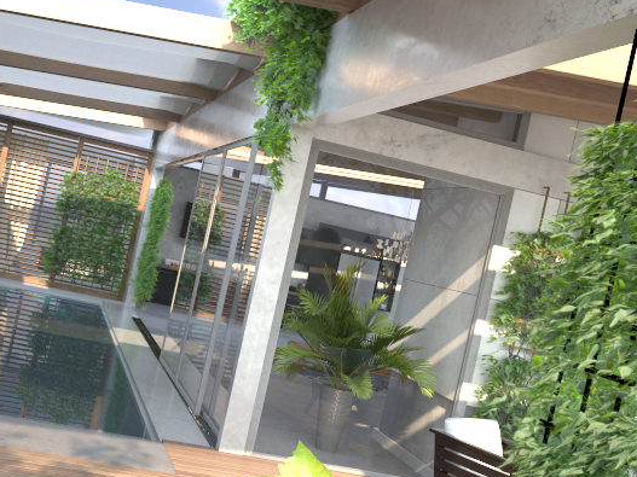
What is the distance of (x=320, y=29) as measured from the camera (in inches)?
322

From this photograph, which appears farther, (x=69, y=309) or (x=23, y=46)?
(x=69, y=309)

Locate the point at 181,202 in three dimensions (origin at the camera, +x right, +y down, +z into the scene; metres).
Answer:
(-3.02, -0.80, 23.69)

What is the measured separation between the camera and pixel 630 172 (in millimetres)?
3349

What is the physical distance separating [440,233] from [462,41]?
4.13 metres

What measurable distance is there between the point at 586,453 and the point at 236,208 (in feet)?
24.4

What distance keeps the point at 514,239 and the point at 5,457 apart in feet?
15.1

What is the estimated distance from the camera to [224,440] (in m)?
8.65

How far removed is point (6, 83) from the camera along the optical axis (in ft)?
57.3

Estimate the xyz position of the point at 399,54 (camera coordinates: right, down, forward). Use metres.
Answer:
(0.45, -1.02, 6.04)

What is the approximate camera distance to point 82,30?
10.5 m

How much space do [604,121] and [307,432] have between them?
3536 millimetres

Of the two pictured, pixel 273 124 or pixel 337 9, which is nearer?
pixel 337 9

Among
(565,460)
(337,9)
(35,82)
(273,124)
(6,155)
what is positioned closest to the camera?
(565,460)

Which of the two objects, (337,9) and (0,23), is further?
(0,23)

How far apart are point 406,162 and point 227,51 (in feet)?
7.02

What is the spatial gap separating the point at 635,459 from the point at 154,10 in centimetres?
750

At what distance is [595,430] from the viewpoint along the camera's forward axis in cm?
316

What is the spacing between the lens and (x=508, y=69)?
477cm

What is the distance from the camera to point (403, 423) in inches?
357

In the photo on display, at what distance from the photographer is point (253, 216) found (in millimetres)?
9941

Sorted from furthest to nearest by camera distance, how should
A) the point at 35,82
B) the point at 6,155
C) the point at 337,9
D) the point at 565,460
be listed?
the point at 6,155, the point at 35,82, the point at 337,9, the point at 565,460

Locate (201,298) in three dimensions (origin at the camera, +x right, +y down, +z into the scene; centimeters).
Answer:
(-125, 65, 1141)
